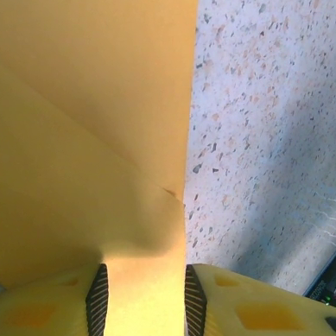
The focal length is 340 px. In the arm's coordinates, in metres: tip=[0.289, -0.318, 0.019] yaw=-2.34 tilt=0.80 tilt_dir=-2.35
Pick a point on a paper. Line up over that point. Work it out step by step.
Paper: at (37, 120)
Going straight down, the gripper lands at: (125, 263)
Offset right in the image ≈ -0.020 m
Offset up in the image ≈ 0.051 m
Image right, in the arm's axes = (cos(yaw), sin(yaw)) = (cos(-2.34), sin(-2.34)) = (-0.696, -0.718)
Image up, in the arm's axes = (-sin(yaw), cos(yaw)) = (0.718, -0.696)
Move = offset right × image right + offset up × image up = -0.020 × (-0.696, -0.718) + 0.051 × (0.718, -0.696) = (0.051, -0.021) m
New position = tip + move = (0.289, -0.318) + (0.051, -0.021) = (0.340, -0.339) m
Length of the move = √(0.051² + (-0.021)²) = 0.055 m
Lined up before moving (within 0.02 m)? 0.055 ≥ 0.02, so no
